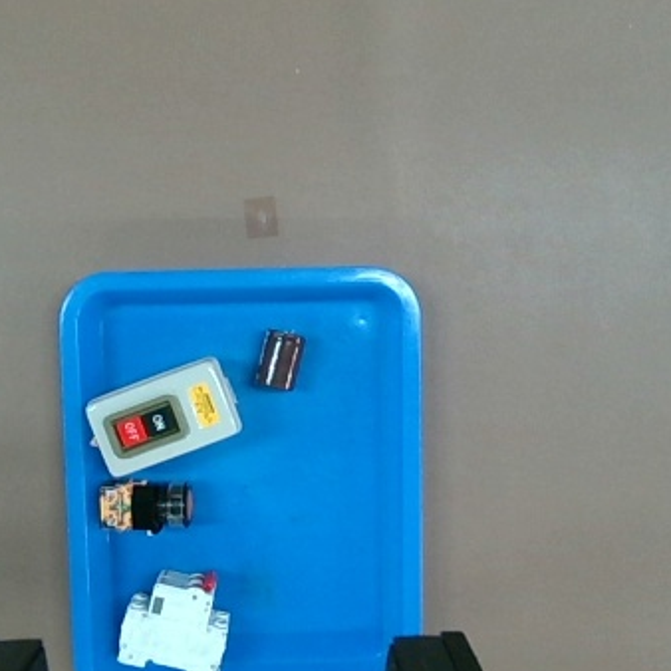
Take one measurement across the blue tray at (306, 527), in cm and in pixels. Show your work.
True size ≈ 26.3 cm
Edges: (65, 492), (421, 484)
Size in the image = sqrt((421 - 65)^2 + (492 - 484)^2) = 356 px
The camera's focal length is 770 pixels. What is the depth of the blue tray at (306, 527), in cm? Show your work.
Depth = focal length * true size / size in the image = 770 * 26.3 / 356 = 56.9 cm
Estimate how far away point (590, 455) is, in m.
0.600
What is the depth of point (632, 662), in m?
0.616
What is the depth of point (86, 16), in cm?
56.5
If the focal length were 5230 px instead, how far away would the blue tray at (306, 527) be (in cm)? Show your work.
Depth = focal length * true size / size in the image = 5230 * 26.3 / 356 = 386.4 cm
